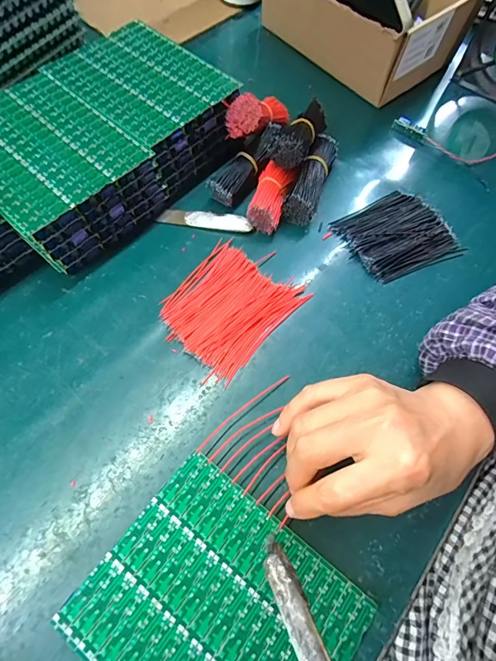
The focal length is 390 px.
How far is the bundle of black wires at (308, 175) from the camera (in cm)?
39.8
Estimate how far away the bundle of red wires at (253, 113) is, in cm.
40.0
